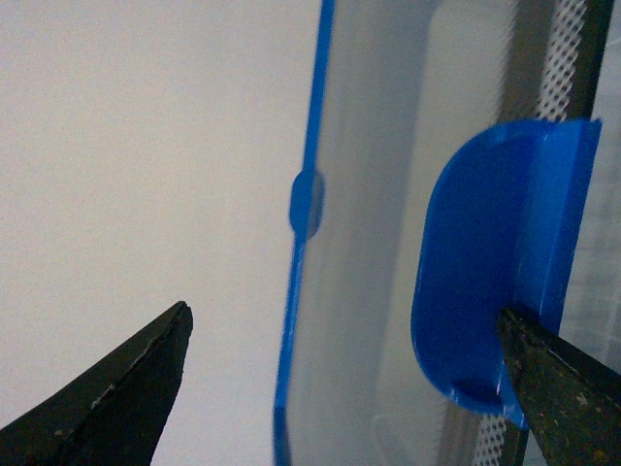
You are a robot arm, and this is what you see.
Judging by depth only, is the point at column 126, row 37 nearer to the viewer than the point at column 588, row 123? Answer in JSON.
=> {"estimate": false}
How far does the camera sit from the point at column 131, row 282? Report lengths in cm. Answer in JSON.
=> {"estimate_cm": 44.0}
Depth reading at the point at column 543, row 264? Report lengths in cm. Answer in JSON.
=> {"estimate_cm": 9.2}
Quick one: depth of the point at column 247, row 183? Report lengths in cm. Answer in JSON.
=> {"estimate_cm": 44.3}
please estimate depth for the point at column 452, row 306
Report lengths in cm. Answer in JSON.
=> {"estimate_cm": 10.2}
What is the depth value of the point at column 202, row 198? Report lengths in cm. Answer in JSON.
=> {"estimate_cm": 43.9}
